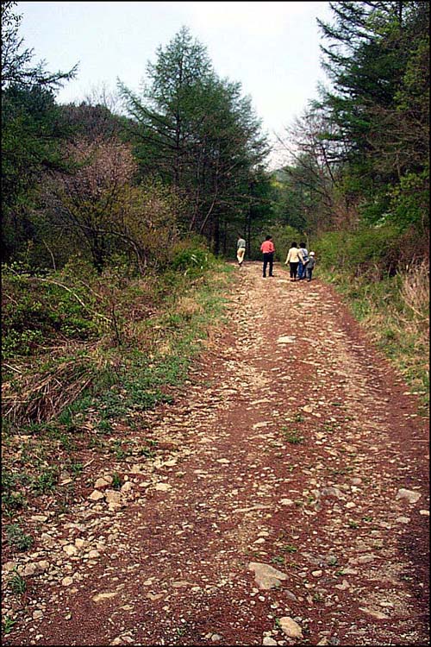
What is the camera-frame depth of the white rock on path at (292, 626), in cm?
327.7
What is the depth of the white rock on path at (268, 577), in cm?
377.7
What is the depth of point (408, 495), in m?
4.824
